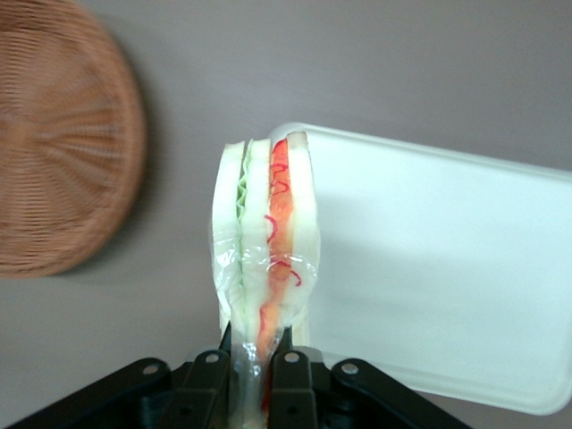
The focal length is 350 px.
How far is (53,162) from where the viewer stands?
0.371m

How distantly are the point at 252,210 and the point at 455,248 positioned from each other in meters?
0.305

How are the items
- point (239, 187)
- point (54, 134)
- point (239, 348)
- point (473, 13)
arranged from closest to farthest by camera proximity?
point (239, 348) → point (239, 187) → point (473, 13) → point (54, 134)

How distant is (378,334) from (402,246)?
0.104m

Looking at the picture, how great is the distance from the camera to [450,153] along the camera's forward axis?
359 millimetres

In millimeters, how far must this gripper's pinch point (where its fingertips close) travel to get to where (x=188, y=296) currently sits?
257

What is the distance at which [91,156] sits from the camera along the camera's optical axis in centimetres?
36.7

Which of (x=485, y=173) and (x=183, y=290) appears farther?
(x=183, y=290)

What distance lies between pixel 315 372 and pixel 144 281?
1.087 feet

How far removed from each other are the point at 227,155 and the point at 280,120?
0.215m

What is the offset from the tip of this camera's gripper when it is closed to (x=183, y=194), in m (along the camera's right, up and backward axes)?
(-0.103, 0.080, -0.217)

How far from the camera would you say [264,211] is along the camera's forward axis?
0.138 m

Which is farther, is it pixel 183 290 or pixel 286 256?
pixel 183 290

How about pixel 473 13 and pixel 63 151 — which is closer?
pixel 473 13

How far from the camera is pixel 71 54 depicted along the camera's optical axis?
35.3 centimetres

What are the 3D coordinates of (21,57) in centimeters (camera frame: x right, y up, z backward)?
(-27.7, 16.8, -35.9)

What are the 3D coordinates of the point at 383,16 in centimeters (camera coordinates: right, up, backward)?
(9.6, 20.3, -34.5)

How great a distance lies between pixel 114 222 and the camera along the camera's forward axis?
33.7 cm

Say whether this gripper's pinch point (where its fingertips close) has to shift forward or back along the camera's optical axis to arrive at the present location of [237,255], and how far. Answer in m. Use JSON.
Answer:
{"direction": "back", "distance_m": 0.028}

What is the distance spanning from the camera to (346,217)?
0.374 meters

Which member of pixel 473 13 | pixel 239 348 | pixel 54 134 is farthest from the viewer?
pixel 54 134

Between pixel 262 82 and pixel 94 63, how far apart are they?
16.8cm

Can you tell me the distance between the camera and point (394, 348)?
390 millimetres

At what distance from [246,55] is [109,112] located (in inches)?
6.05

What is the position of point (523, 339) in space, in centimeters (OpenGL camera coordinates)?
(25.9, -13.2, -38.0)

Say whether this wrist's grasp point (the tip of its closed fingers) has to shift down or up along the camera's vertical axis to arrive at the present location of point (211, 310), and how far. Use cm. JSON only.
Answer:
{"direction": "down", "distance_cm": 5.3}

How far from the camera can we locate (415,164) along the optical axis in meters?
0.362
